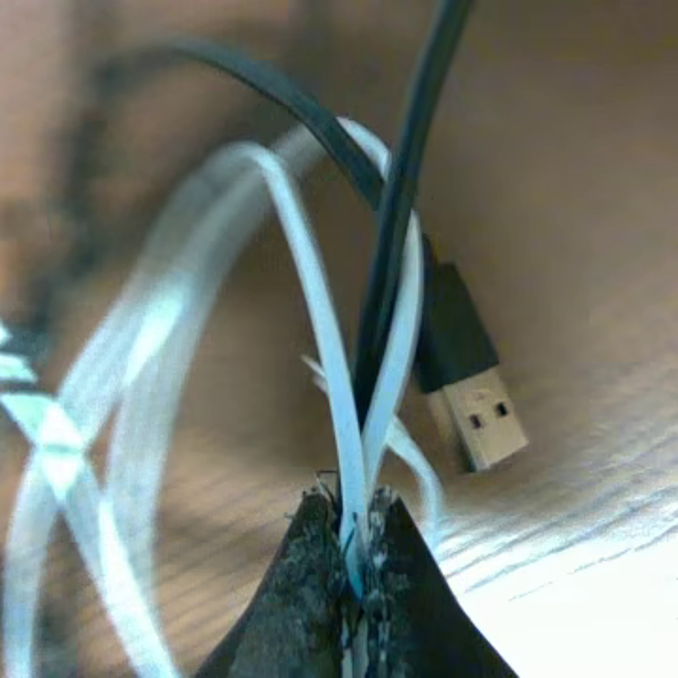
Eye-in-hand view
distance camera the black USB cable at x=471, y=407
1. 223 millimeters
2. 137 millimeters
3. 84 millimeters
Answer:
2.
